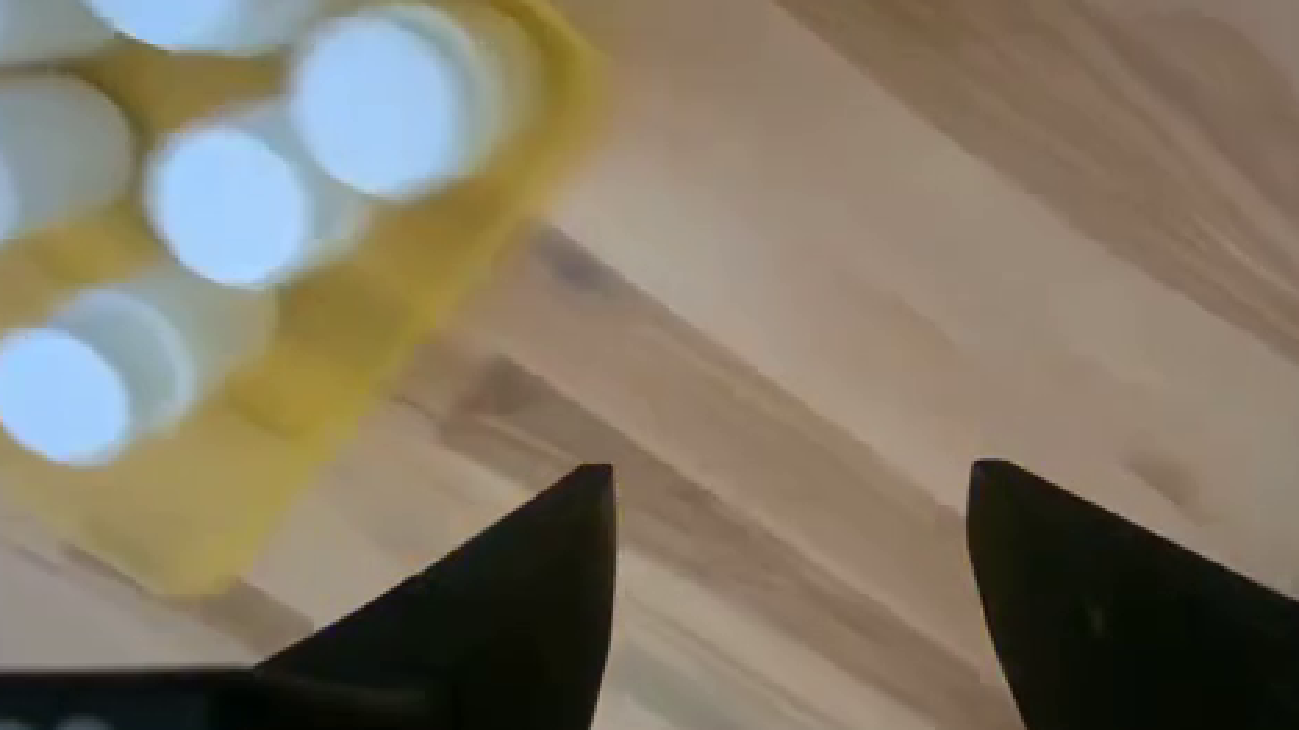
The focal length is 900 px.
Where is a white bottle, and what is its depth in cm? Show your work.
Position in the image: (92, 378)
Opposite edges: (96, 290), (171, 426)
Span in the image = sqrt((171 - 96)^2 + (426 - 290)^2) = 155 px
Real span: about 3.6 cm
Distance from the camera = focal length * real span / span in the image = 900 * 3.6 / 155 = 20.9 cm
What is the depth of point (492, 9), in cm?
24.1
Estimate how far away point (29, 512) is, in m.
0.310
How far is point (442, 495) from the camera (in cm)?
29.8
